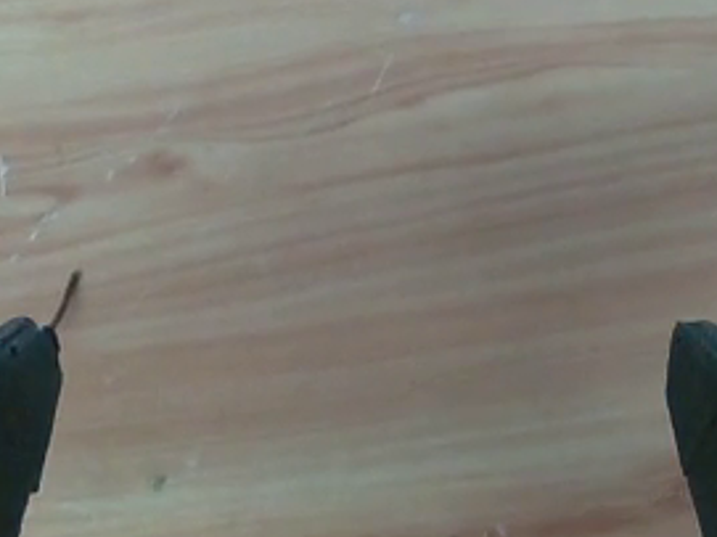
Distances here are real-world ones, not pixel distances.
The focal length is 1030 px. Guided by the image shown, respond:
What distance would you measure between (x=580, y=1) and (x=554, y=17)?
1.0cm

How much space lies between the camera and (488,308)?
0.862 feet

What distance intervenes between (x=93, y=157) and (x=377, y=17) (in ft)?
0.30

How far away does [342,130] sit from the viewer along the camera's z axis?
0.29 m

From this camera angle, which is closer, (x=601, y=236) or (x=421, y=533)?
(x=421, y=533)

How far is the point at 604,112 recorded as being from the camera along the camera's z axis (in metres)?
0.28

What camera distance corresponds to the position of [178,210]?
0.919ft

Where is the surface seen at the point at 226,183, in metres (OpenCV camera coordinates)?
(-0.036, -0.024, 0.283)

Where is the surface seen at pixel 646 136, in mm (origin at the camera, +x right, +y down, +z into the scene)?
(79, -37, 281)

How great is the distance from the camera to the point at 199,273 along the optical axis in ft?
0.89

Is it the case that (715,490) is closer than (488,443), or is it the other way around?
(715,490)

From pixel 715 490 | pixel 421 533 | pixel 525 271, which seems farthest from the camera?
pixel 525 271

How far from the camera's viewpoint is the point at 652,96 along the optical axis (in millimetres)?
286

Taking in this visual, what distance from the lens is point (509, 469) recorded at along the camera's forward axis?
245 mm

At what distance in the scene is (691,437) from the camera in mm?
142

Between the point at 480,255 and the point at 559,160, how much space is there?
3.7 cm

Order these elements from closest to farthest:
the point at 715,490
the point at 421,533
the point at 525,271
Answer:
1. the point at 715,490
2. the point at 421,533
3. the point at 525,271

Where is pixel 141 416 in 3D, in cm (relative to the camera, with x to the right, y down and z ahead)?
(-5.3, 3.6, 25.6)

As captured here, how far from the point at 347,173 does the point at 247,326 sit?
5.1cm

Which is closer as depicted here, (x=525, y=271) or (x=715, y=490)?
(x=715, y=490)

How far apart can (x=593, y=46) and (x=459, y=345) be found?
3.97 inches

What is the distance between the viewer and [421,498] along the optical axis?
9.59 inches

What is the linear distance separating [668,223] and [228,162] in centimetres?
12.0
